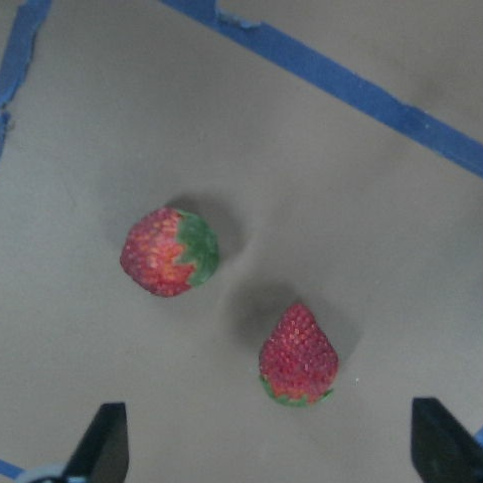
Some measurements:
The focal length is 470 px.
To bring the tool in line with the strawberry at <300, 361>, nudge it right.
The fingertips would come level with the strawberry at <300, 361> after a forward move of 0.014 metres.
